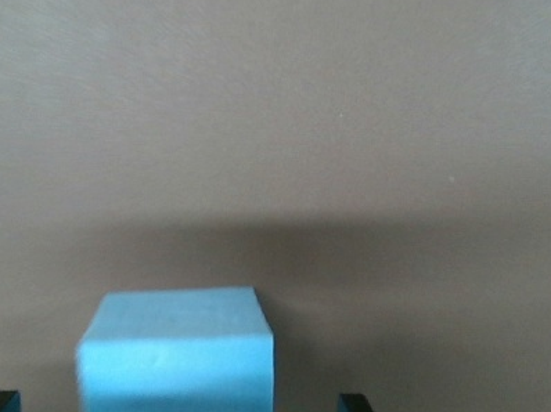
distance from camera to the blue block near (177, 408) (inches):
5.8
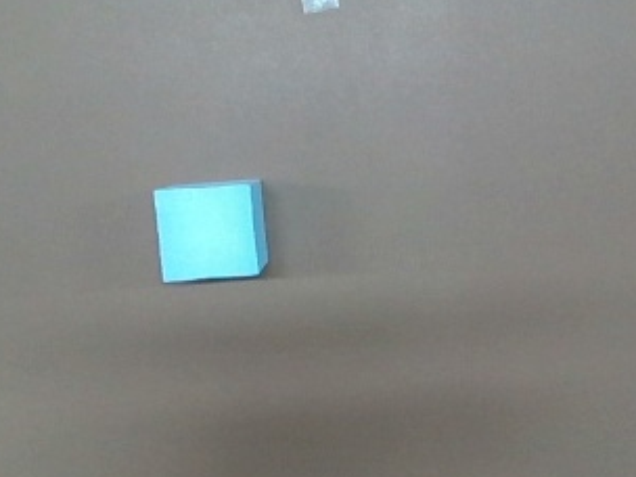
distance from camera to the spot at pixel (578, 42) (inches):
22.2
